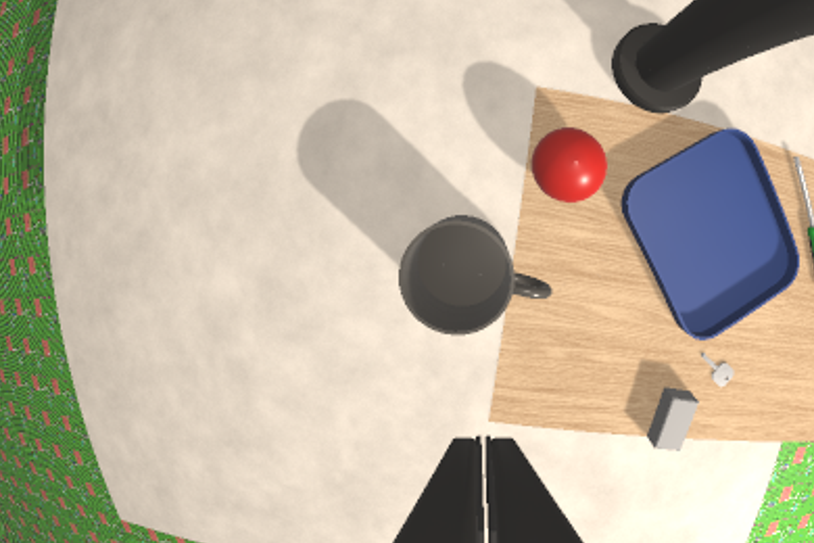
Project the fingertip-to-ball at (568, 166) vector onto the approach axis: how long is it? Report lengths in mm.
277 millimeters
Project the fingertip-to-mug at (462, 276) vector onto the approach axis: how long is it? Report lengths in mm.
340 millimeters
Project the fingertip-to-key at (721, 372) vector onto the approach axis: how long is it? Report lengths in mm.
330 millimeters
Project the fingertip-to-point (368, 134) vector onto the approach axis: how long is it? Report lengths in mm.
350 millimeters
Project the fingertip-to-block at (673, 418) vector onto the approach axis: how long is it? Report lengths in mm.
304 millimeters
